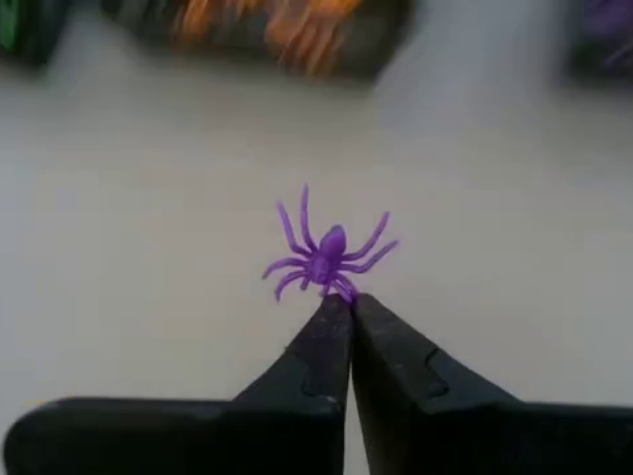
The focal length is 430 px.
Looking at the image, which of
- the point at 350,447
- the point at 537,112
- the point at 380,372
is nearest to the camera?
the point at 380,372

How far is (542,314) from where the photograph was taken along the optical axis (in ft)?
0.60

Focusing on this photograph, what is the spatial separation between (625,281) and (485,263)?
0.06 metres

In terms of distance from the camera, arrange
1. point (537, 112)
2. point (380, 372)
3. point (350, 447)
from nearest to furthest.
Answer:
point (380, 372) < point (350, 447) < point (537, 112)

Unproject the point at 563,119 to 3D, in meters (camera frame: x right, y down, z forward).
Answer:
(0.112, -0.054, 0.200)

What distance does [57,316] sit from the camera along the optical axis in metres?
0.20

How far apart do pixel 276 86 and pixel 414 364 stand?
178 mm

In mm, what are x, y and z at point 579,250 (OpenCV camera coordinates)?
(112, 5, 187)

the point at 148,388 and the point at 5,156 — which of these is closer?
the point at 148,388

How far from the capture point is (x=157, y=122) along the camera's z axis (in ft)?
0.71

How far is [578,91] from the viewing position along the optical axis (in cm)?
20.2

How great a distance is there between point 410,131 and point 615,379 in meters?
0.13

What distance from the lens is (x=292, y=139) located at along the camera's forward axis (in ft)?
0.68

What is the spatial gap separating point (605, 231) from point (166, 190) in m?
0.20

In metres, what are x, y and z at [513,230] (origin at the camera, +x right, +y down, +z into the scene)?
(0.086, -0.003, 0.191)

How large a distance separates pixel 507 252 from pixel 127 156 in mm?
188

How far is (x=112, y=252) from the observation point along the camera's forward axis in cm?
20.4

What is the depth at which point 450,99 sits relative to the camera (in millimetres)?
206

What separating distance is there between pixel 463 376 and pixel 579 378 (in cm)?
14.4

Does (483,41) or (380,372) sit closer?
(380,372)

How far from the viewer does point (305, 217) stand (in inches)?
7.86

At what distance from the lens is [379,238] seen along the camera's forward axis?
0.641ft
